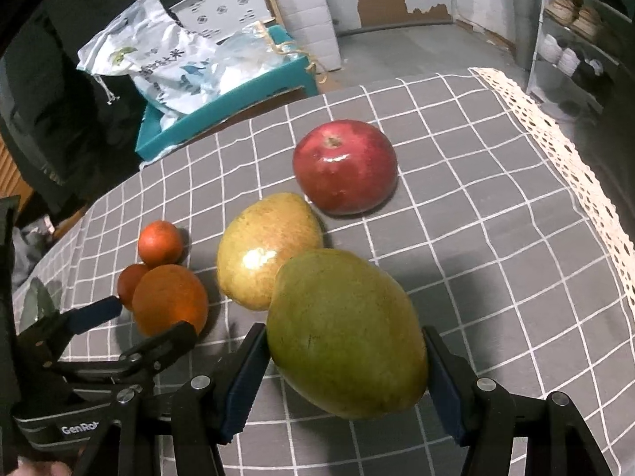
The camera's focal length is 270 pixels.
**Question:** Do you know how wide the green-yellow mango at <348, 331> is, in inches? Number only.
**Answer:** 2.2

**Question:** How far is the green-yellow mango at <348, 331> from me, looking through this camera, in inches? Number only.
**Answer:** 3.2

